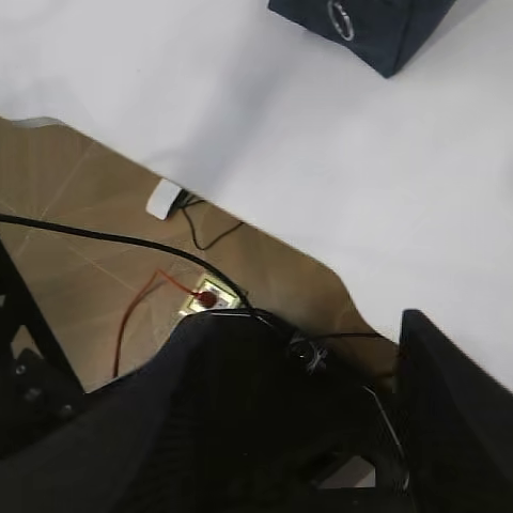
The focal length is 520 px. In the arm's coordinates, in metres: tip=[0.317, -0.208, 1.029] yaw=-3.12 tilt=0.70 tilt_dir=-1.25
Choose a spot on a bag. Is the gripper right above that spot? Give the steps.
Bag: pixel (384, 31)
Going straight down, the gripper lands at: (387, 357)
Error right in the picture: about 0.012 m
Error up in the picture: about 0.224 m
Picture right, in the arm's axes = (cos(yaw), sin(yaw)) = (cos(-3.12), sin(-3.12)) = (-1.000, -0.022)
Picture up, in the arm's axes = (-sin(yaw), cos(yaw)) = (0.022, -1.000)
Move = error right * picture right + error up * picture up = 0.012 * (-1.000, -0.022) + 0.224 * (0.022, -1.000) = (-0.007, -0.224) m
New position = tip + move = (0.317, -0.208) + (-0.007, -0.224) = (0.310, -0.432) m
Distance to move = sqrt((-0.007)^2 + (-0.224)^2) = 0.224 m
Lined up (within 0.02 m)? 0.224 >= 0.02, so no
